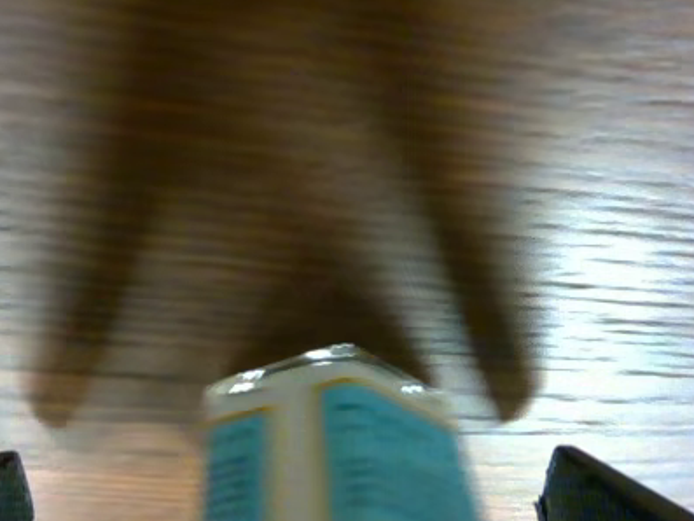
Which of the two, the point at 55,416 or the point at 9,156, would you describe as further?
the point at 55,416

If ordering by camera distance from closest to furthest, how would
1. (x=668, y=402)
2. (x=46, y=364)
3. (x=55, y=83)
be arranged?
(x=55, y=83) → (x=46, y=364) → (x=668, y=402)

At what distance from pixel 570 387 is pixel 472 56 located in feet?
0.203

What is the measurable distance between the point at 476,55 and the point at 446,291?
34mm

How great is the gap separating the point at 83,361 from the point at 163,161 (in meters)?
0.039

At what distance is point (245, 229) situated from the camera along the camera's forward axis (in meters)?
0.075

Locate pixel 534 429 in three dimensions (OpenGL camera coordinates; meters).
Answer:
(0.034, -0.031, -0.107)

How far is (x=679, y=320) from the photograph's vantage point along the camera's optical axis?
93mm

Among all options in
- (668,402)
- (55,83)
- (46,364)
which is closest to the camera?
(55,83)

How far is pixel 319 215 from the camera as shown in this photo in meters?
0.075

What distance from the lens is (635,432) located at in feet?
0.363

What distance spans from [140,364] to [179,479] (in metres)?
0.033

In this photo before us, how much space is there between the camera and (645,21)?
0.213 feet

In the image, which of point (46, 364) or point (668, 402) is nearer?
point (46, 364)

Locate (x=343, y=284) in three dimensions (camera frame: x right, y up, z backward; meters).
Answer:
(-0.001, -0.003, -0.082)

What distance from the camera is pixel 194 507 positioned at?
113mm

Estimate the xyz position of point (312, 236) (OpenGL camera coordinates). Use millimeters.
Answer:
(-5, 3, -76)

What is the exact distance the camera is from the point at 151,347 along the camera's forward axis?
0.281 ft

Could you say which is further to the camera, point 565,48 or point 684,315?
point 684,315

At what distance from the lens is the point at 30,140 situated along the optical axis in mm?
64

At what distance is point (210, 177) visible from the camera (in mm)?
69
